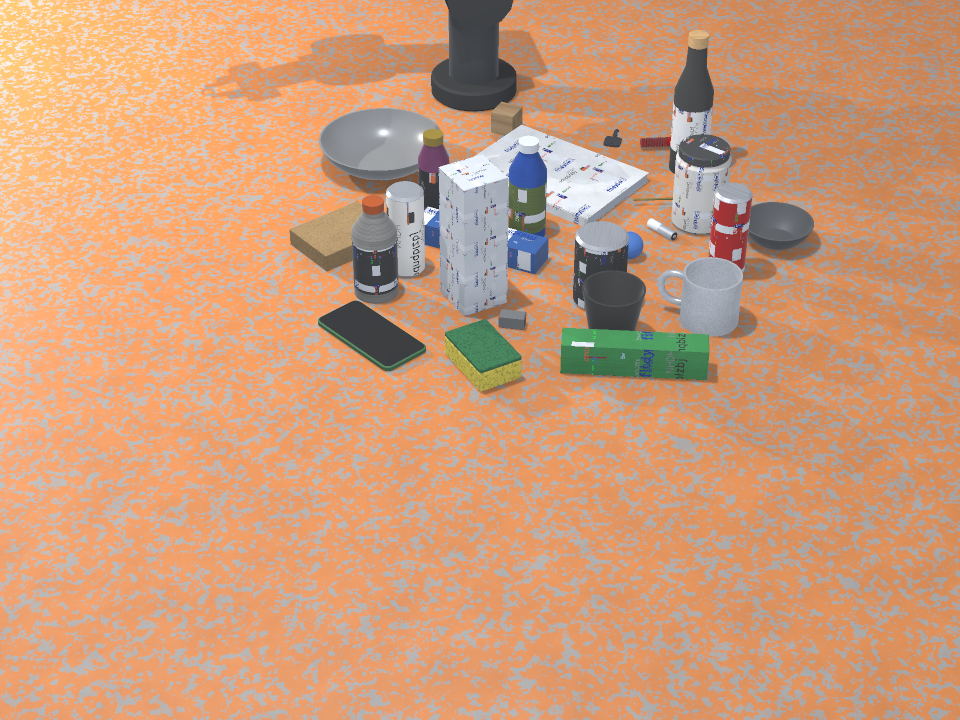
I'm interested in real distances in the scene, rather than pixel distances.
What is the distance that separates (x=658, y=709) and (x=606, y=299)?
2.334 feet

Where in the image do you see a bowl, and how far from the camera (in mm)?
(779,225), 2686 mm

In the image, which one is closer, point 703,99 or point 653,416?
point 653,416

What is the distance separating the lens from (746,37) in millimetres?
3188

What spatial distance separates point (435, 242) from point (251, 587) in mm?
738

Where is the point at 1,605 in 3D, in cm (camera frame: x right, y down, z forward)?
(-54.7, 28.1, 205.9)

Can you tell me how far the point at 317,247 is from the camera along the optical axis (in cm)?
260.1

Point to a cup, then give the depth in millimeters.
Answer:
(613, 300), 2480 millimeters

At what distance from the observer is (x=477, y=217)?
2.42 meters

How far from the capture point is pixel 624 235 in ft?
8.12

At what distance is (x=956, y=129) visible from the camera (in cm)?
293.0

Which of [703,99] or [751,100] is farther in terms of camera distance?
[751,100]

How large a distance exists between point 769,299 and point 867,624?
63.9 centimetres

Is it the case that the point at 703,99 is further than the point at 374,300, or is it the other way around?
the point at 703,99

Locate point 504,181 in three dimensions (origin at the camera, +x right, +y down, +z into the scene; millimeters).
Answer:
(33, -239, 2414)

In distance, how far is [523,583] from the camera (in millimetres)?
2089

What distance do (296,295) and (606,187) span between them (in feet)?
1.73

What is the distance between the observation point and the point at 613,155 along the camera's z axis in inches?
112.69

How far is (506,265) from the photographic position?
2499 millimetres
